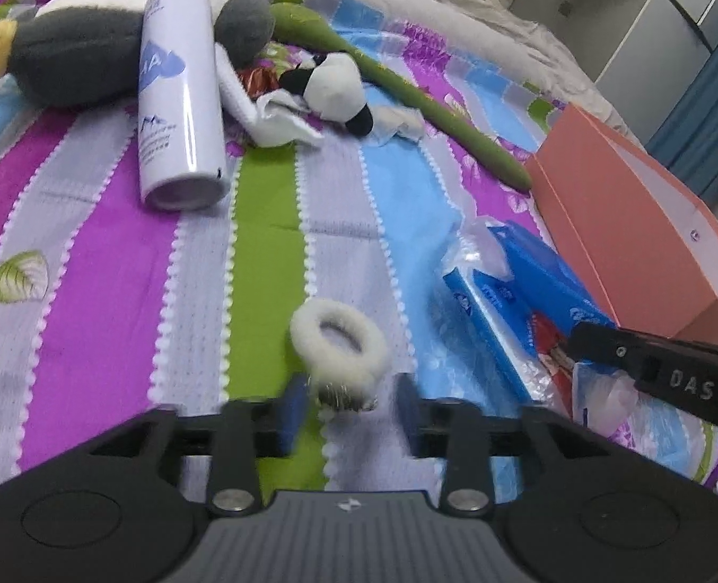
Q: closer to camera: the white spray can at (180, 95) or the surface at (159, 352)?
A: Pretty sure it's the surface at (159, 352).
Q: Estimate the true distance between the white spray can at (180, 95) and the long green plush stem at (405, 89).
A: About 12.2 in, straight-line.
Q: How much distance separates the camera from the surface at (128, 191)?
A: I'd say 9.1 in.
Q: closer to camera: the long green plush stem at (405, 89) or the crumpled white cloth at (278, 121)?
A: It looks like the crumpled white cloth is nearer.
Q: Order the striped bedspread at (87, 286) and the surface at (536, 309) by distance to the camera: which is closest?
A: Closer: the striped bedspread at (87, 286)
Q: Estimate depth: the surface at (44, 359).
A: That's 5.7 in.
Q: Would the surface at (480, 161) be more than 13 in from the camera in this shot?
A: Yes
